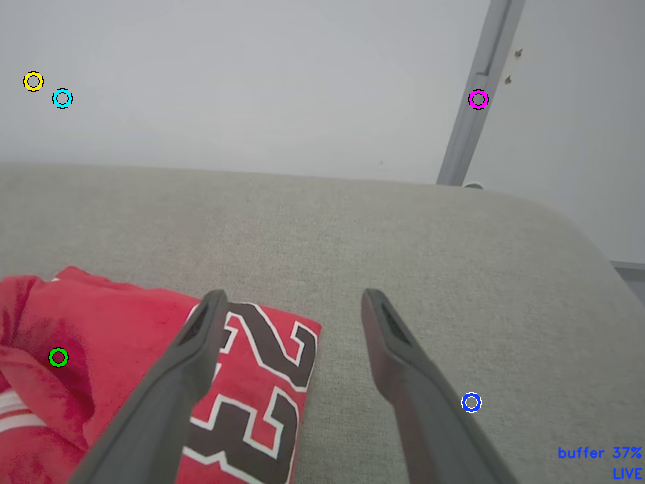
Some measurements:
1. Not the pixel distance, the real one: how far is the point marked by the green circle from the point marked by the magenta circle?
Approximately 60.4 centimetres
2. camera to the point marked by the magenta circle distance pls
Approximately 53.7 centimetres
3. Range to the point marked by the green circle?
Approximately 15.3 centimetres
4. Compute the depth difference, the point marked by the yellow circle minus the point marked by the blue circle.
Approximately 29.4 centimetres
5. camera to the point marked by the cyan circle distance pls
Approximately 52.3 centimetres
